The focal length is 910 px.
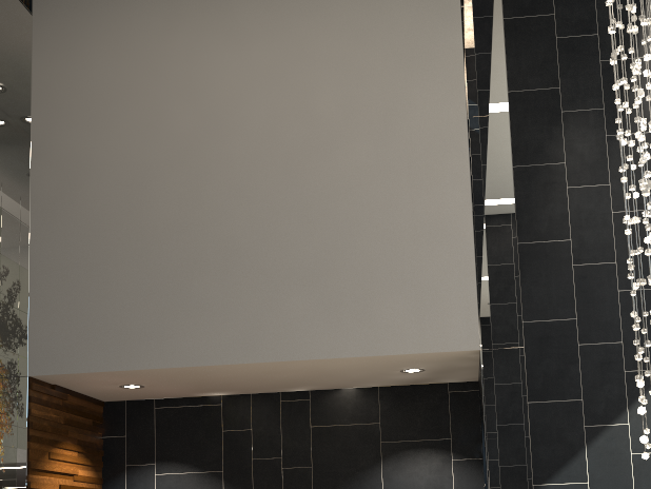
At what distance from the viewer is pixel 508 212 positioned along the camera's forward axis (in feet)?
21.0

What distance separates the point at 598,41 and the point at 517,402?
2.65 metres

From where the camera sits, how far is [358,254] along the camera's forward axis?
21.2 feet

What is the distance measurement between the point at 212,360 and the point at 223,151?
154 cm

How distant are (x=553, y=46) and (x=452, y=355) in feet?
7.62

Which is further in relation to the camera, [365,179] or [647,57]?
[365,179]

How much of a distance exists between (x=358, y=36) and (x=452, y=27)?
0.68 metres

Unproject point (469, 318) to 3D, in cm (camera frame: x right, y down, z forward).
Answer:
(99, 51, 621)

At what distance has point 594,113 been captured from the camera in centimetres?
652

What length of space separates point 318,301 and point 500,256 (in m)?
1.31

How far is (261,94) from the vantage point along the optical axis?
6.96m

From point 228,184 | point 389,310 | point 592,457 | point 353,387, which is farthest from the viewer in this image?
point 353,387

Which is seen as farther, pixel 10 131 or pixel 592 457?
pixel 10 131

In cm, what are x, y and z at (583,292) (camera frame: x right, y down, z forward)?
(176, 32, 614)

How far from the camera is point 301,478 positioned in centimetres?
732

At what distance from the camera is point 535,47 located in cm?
674

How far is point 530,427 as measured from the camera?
19.4 ft

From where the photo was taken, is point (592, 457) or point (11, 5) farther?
point (11, 5)

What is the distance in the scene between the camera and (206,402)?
765 centimetres

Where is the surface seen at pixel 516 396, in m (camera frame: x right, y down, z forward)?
(1.29, 1.01, 5.99)

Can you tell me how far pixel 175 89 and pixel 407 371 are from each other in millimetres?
2688

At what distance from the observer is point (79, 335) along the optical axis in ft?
21.7

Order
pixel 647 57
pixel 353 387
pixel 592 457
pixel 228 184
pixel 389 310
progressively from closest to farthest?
pixel 647 57 < pixel 592 457 < pixel 389 310 < pixel 228 184 < pixel 353 387
